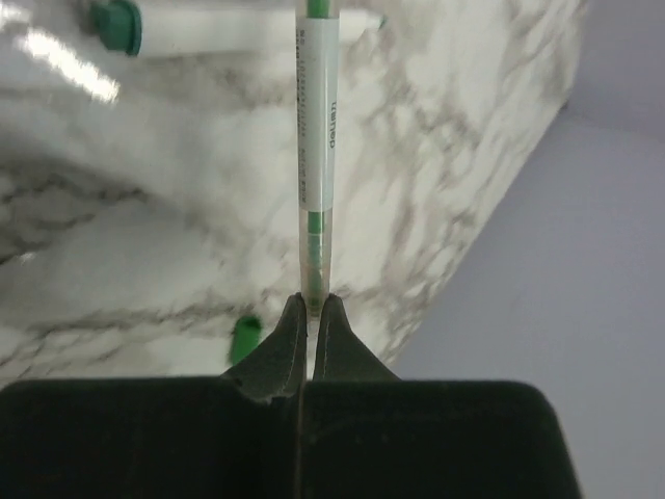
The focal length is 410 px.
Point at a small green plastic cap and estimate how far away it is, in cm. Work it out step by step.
Pixel: (116, 20)
Opposite edges: (95, 28), (140, 28)
Span in pixels = 140 - 95 = 45 px
True span: about 1.0 cm
Depth = focal length * true span / span in pixels = 410 * 1.0 / 45 = 9.1 cm
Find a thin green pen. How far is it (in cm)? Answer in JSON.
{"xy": [317, 16], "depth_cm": 9.3}
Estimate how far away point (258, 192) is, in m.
0.167
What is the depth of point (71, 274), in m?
0.123
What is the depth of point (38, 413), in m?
0.033
